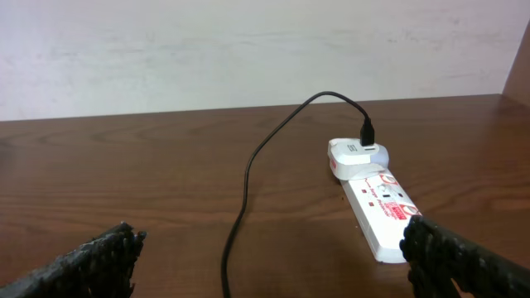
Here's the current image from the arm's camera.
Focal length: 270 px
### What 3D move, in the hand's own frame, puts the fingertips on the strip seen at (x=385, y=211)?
right: 5.2in, down: 4.3in, forward: 6.4in

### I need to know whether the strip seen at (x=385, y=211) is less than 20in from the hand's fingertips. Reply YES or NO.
YES

